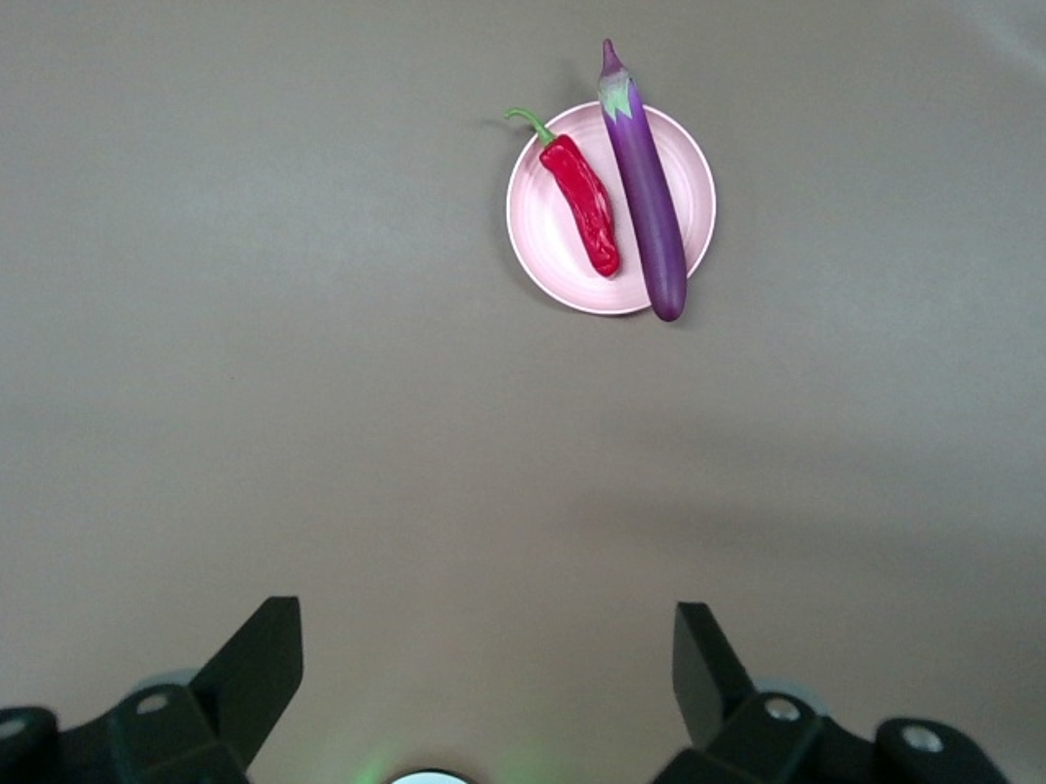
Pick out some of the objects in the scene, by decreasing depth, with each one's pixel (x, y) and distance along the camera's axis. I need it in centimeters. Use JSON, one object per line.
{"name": "pink plate", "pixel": [545, 239], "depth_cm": 62.0}
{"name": "red chili pepper", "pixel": [589, 201], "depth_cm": 58.8}
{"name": "purple eggplant", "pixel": [654, 218], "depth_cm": 56.7}

